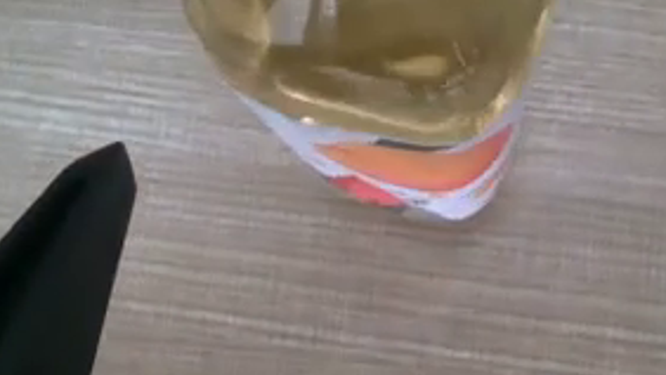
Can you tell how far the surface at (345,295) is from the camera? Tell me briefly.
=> The camera sees the surface at (345,295) at a depth of 24.8 cm.
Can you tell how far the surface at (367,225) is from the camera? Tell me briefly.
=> The camera sees the surface at (367,225) at a depth of 25.1 cm.
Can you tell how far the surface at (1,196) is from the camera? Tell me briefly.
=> The camera sees the surface at (1,196) at a depth of 26.2 cm.
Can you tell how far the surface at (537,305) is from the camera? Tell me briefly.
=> The camera sees the surface at (537,305) at a depth of 24.4 cm.
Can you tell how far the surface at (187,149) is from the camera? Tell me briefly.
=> The camera sees the surface at (187,149) at a depth of 26.0 cm.
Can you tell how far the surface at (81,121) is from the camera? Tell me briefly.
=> The camera sees the surface at (81,121) at a depth of 26.5 cm.
